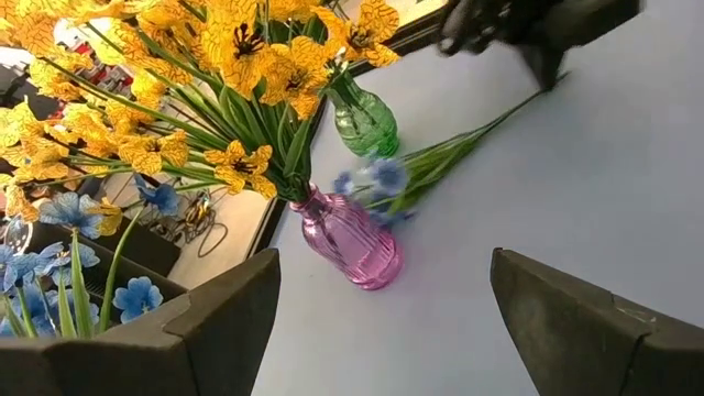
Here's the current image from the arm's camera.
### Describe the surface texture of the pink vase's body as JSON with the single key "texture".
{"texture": "ribbed"}

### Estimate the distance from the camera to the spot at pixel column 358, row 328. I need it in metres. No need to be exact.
0.36

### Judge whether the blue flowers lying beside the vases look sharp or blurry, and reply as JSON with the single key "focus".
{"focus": "blurry"}

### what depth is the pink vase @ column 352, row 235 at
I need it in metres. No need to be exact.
0.33

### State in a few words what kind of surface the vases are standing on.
A plain, pale tabletop

